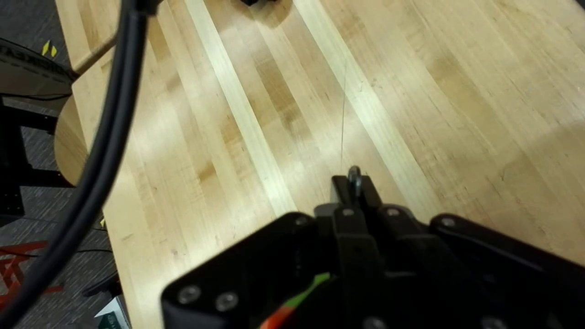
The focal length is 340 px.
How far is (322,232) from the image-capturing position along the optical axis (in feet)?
0.41

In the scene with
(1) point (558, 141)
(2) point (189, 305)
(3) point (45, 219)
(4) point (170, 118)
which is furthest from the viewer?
(3) point (45, 219)

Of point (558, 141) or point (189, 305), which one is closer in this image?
point (189, 305)

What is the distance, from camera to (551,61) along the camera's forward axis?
28.7cm

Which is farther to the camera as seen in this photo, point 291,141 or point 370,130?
point 291,141

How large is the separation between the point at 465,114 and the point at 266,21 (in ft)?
0.84

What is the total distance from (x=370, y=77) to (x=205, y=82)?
0.713 ft

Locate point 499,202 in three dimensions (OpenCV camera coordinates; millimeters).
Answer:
(179, 33, 291)

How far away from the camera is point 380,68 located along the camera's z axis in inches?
13.75

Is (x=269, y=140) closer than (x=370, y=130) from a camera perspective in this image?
No

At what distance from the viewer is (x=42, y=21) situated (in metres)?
2.07

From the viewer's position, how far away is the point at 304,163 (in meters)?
0.37

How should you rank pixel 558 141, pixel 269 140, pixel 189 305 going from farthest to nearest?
1. pixel 269 140
2. pixel 558 141
3. pixel 189 305

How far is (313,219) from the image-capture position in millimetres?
122

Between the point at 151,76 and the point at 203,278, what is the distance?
0.47 meters

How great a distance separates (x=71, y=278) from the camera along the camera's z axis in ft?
5.55

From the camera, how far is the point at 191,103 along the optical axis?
0.45 meters

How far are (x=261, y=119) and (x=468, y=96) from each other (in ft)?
0.72

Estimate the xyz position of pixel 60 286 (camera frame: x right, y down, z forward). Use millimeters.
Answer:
(-1186, 624, 1712)

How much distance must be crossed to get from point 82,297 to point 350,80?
1842mm

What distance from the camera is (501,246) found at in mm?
107

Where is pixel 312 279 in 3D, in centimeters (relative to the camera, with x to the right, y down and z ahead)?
(0.7, 4.3, 12.6)

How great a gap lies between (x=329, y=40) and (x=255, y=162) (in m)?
0.16
